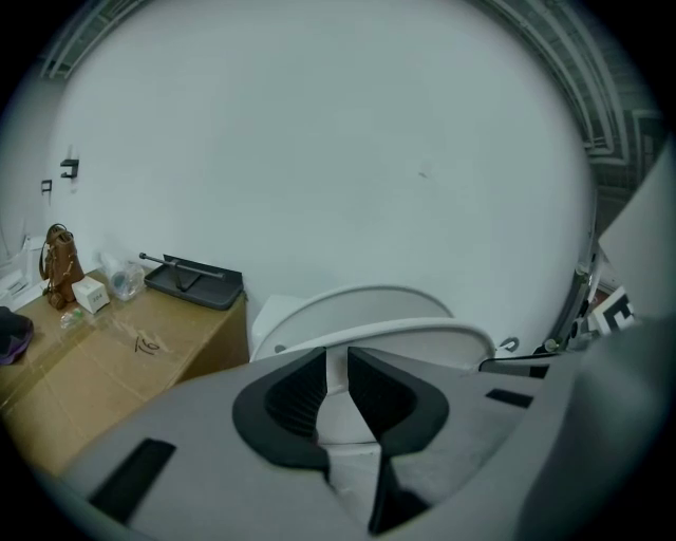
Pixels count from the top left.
### what is distance of the spot at pixel 266,243 to the camera
Around 35.6 cm

### Has the spot at pixel 230,339 got more than 50 cm of space between it and the camera? (yes/no)
No

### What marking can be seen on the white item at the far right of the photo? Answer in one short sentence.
It has a bold black blocky marking on it.

### If I'm looking through this camera, how far away is the spot at pixel 282,162?
Around 30.4 cm

### Camera distance of the spot near 348,308?
Around 17.9 cm

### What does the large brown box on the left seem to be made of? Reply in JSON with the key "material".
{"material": "cardboard"}

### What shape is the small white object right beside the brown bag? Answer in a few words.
Box-shaped, like a cube

